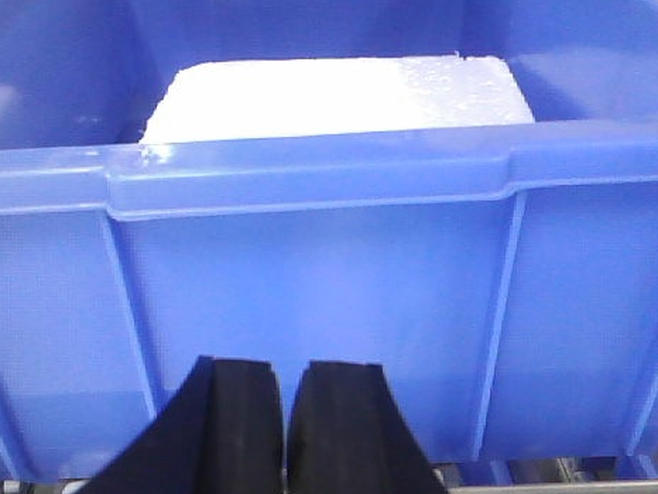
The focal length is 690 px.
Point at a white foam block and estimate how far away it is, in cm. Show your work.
Position in the image: (301, 96)
Edge pixels: (158, 104), (516, 85)
Span in pixels = sqrt((516 - 158)**2 + (104 - 85)**2) = 359 px
Real span ~ 25.0 cm
Depth = focal length * real span / span in pixels = 690 * 25.0 / 359 = 48.1 cm
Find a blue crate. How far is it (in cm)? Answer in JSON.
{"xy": [533, 273], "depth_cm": 25.6}
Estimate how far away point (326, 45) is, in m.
0.657
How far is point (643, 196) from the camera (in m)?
0.234
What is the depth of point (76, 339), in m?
0.271
